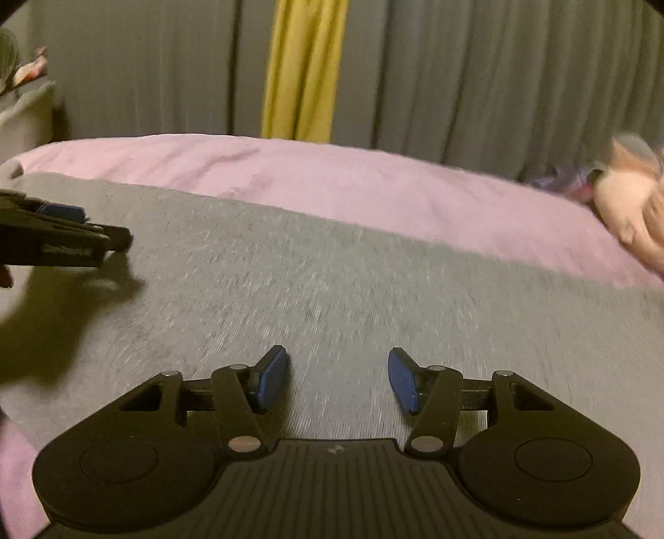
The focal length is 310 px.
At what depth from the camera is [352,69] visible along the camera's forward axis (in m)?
0.91

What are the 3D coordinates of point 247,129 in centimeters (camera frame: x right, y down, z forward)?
(-36.0, -61.8, 110.6)

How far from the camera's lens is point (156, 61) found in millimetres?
911

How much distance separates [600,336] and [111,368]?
1.192ft

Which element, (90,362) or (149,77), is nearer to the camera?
(90,362)

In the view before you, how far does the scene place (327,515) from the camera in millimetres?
40

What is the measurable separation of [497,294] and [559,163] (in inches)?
46.75

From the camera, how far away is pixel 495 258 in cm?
25.9

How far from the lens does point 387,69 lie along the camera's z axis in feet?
2.96

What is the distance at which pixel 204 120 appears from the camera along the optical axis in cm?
108.4

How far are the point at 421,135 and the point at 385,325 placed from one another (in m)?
1.06

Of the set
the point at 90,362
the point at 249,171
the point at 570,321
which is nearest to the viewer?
the point at 90,362

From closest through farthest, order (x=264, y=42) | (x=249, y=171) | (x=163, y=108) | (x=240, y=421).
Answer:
(x=240, y=421) → (x=249, y=171) → (x=264, y=42) → (x=163, y=108)

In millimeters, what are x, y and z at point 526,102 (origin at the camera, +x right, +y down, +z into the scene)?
(708, -682, 865)

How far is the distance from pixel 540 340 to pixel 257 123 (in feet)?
3.98

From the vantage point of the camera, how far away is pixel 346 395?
14.8 cm

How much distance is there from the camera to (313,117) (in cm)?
105.1

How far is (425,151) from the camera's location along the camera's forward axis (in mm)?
1070

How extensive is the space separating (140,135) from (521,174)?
1.71m

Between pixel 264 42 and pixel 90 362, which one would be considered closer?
pixel 90 362

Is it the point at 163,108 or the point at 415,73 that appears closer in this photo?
the point at 415,73

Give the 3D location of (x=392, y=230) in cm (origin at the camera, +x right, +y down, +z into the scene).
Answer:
(4.8, -4.7, 27.1)

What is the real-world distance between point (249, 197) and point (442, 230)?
193 mm
